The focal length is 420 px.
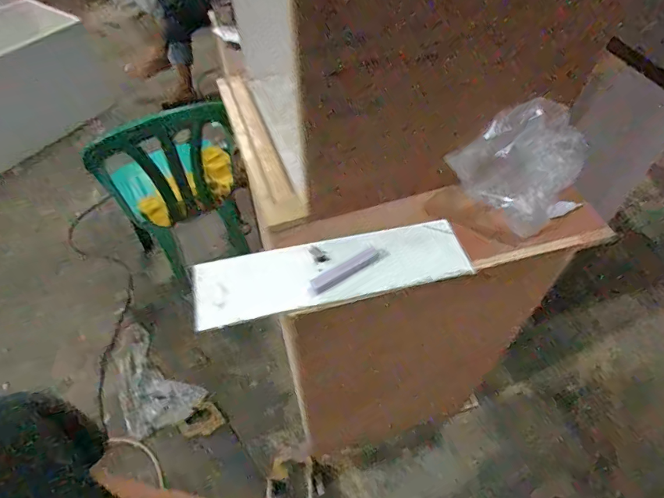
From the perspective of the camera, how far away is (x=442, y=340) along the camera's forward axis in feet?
2.124

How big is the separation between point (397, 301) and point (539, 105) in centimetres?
39.0

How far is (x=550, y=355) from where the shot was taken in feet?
2.057

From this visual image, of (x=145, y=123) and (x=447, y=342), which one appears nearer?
(x=447, y=342)

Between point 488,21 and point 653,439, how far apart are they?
0.590 m

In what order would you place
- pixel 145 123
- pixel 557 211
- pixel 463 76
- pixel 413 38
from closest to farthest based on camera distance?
pixel 413 38 → pixel 463 76 → pixel 557 211 → pixel 145 123

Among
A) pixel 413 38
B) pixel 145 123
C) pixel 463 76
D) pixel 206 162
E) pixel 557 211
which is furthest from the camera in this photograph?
pixel 206 162

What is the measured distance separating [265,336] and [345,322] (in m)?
0.124

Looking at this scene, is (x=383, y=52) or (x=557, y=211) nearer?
(x=383, y=52)

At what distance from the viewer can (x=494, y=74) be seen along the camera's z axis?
63.1 centimetres

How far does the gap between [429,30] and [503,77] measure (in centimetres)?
15.1

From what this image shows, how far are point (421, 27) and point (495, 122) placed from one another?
8.33 inches

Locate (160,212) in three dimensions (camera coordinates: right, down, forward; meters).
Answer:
(-0.566, -0.121, 1.405)

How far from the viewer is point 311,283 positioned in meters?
0.650

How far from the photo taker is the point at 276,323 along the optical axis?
24.95 inches

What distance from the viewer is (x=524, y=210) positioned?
0.696 metres

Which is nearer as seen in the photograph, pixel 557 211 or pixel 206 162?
pixel 557 211

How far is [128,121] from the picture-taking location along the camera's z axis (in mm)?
1089

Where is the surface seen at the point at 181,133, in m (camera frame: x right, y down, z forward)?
(-0.415, -0.318, 1.170)

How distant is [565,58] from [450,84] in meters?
0.180

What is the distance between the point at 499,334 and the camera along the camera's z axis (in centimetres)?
64.6

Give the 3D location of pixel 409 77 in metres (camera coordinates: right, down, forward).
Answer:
(0.117, -0.256, 0.619)

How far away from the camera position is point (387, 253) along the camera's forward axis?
0.676m
